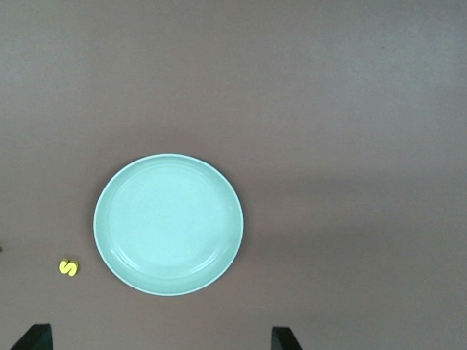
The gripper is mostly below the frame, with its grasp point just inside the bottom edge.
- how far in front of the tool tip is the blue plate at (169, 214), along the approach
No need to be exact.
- about 0.35 meters
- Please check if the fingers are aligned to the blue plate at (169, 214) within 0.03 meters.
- yes
